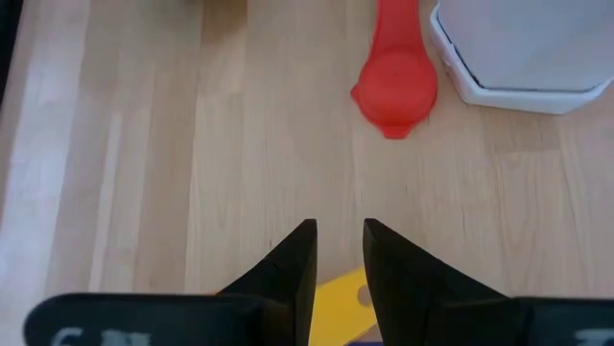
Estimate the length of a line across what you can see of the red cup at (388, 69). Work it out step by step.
Physical size ≈ 5.1 cm
Endpoints: (362, 69), (435, 69)
Size in the image = 435 − 362 = 73 px
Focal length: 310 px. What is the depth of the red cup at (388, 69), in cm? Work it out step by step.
Depth = focal length × physical size ÷ size in the image = 310 × 5.1 ÷ 73 = 21.7 cm
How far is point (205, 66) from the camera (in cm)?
29.3
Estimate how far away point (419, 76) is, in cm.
21.6
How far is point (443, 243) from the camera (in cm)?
21.6
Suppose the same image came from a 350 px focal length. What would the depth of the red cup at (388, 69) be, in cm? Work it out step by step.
Depth = focal length × physical size ÷ size in the image = 350 × 5.1 ÷ 73 = 24.5 cm
